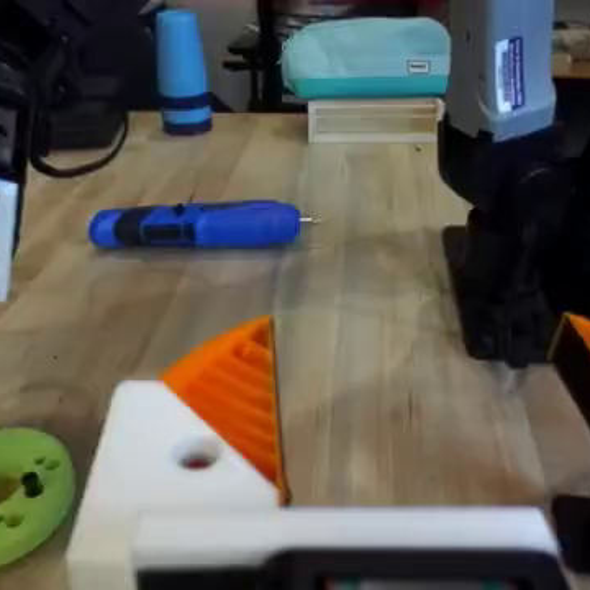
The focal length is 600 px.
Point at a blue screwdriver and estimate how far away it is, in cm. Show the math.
Pixel: (240, 223)
Edges: (90, 224), (302, 224)
Apparent size = 302 - 90 = 212 px
True size ≈ 20.4 cm
Distance = focal length × true size / apparent size = 600 × 20.4 / 212 = 57.7 cm
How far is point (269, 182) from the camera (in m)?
0.72
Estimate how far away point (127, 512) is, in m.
0.10
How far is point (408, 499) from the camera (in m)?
0.34
